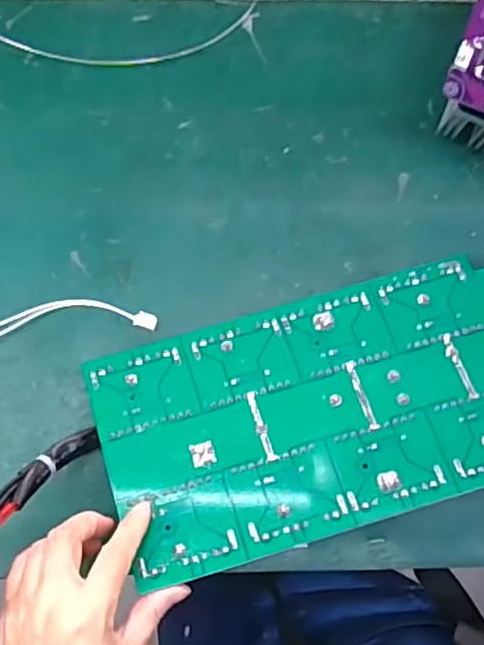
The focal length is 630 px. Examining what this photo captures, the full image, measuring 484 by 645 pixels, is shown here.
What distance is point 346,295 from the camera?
1.294 ft

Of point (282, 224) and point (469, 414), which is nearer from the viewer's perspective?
point (469, 414)

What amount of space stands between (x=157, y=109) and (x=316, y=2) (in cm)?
13.6

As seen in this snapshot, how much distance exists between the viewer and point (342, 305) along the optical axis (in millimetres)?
391

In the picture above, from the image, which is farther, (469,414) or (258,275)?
(258,275)

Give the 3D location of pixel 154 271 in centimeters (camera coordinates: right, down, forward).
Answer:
(-6.0, -3.2, 43.3)

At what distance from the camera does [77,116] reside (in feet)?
1.48

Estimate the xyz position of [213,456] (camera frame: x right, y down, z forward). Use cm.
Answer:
(-1.6, 7.7, 34.9)

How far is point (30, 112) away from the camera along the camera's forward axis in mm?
448

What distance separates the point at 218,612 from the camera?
0.56 meters

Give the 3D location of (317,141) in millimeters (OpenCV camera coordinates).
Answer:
(52, -123, 458)

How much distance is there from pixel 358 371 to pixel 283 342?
0.157 feet

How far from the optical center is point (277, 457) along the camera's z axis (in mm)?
348

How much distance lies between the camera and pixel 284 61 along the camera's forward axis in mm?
464

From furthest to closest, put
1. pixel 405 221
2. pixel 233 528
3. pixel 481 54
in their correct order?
pixel 405 221 > pixel 481 54 > pixel 233 528

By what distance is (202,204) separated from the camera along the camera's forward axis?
443 millimetres

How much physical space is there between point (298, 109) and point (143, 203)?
0.416ft

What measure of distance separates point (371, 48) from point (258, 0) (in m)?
0.09

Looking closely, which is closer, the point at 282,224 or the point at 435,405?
the point at 435,405

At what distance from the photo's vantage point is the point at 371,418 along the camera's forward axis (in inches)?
14.14

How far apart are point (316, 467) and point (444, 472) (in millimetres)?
70

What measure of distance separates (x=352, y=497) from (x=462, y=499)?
122 mm

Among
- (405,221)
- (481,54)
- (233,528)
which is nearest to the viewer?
(233,528)
